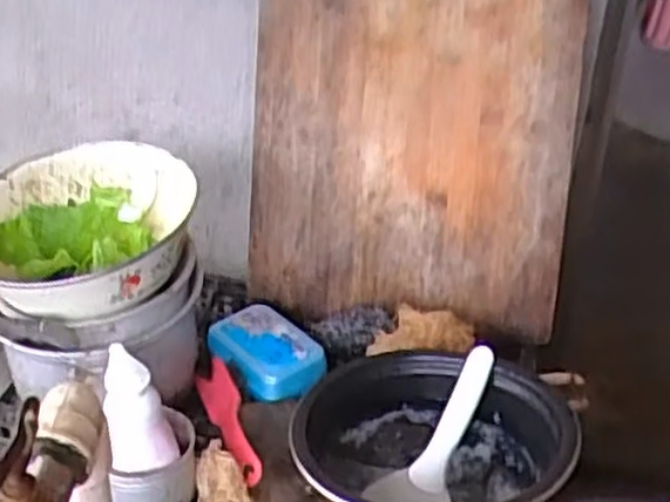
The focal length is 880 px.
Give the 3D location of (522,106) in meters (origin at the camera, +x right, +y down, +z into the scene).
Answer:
(0.183, -0.142, 0.869)

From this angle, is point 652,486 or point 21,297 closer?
point 21,297

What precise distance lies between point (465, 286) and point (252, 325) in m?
0.216

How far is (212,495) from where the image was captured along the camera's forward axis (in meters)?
0.678

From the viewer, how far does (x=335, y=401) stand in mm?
723

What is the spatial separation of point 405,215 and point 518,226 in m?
0.111

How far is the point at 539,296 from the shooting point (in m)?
0.887

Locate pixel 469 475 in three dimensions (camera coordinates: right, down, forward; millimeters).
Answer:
(108, 180, 712)

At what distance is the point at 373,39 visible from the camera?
845mm

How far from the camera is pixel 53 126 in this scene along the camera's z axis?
1.004 metres

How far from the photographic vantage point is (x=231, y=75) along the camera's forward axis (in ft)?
3.044

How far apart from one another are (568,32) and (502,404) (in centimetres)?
36.4

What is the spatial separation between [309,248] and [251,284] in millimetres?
73

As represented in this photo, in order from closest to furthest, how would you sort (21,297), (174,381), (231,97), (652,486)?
(21,297), (174,381), (231,97), (652,486)

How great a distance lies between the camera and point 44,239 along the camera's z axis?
772 millimetres

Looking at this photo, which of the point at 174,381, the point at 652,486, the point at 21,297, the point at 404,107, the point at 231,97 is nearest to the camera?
the point at 21,297

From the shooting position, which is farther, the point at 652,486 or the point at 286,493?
the point at 652,486

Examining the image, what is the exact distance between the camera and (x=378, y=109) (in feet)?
2.829

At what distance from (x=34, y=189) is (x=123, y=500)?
0.960 feet

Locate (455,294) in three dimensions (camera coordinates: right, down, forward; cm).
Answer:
(12.1, 4.4, 88.7)

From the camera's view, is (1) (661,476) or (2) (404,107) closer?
(2) (404,107)

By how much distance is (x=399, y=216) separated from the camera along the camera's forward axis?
88.1cm

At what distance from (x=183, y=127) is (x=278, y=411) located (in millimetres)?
373
